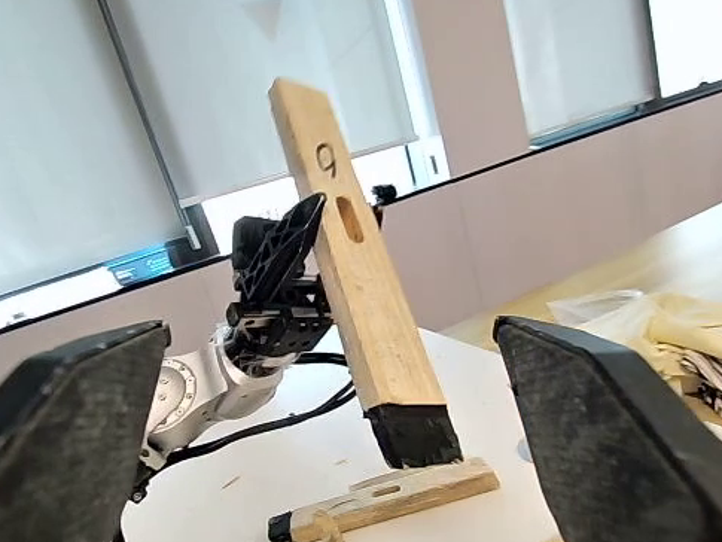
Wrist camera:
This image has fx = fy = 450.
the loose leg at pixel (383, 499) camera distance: 460 millimetres.
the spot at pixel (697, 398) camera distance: 543 millimetres.
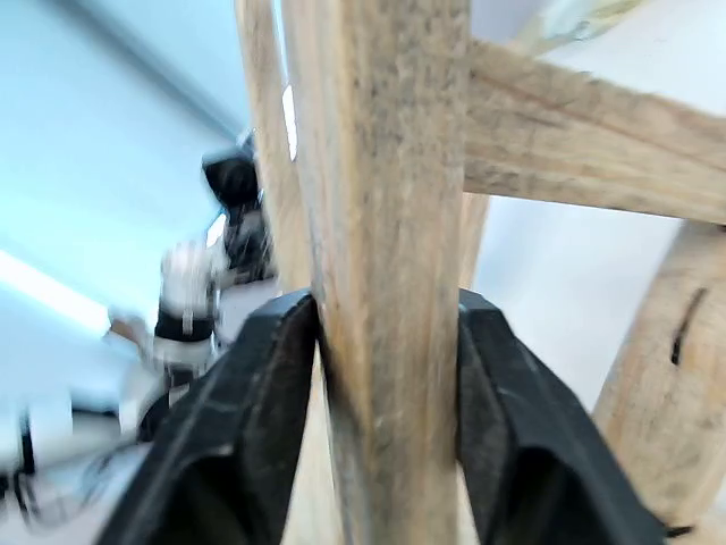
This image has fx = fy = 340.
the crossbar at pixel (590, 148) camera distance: 84 millimetres.
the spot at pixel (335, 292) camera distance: 69 millimetres.
